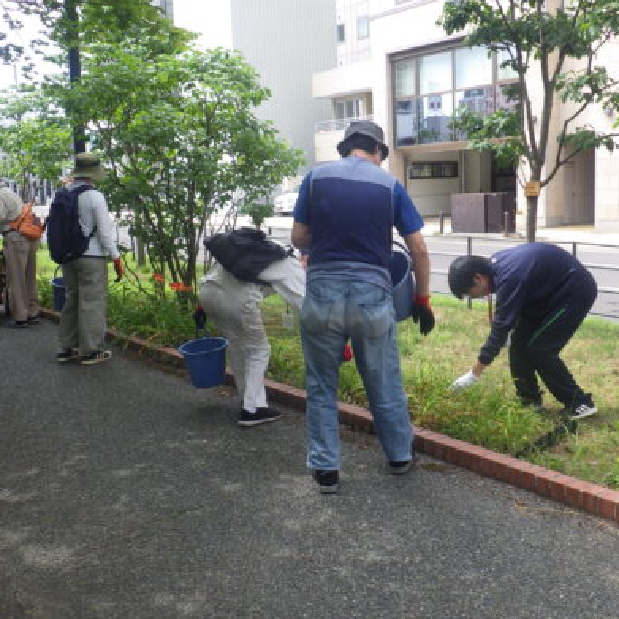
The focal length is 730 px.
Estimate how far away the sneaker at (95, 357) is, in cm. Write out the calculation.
Opposite edges: (79, 362), (111, 354)
True size across the line of sight ≈ 28.0 cm
Size in the image = √((111 - 79)² + (362 - 354)²) = 33 px
Distance = focal length · true size / size in the image = 730 · 28.0 / 33 = 619.4 cm
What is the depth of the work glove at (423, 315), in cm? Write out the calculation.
Opposite edges: (416, 295), (427, 334)
True size across the line of sight ≈ 19.8 cm
Size in the image = √((427 - 416)² + (334 - 295)²) = 41 px
Distance = focal length · true size / size in the image = 730 · 19.8 / 41 = 352.5 cm
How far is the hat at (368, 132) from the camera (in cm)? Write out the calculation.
Opposite edges: (337, 146), (388, 146)
True size across the line of sight ≈ 24.1 cm
Size in the image = 388 - 337 = 51 px
Distance = focal length · true size / size in the image = 730 · 24.1 / 51 = 345.0 cm
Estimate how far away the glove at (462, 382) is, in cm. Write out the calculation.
Opposite edges: (451, 390), (476, 374)
True size across the line of sight ≈ 16.6 cm
Size in the image = √((476 - 451)² + (390 - 374)²) = 30 px
Distance = focal length · true size / size in the image = 730 · 16.6 / 30 = 403.9 cm
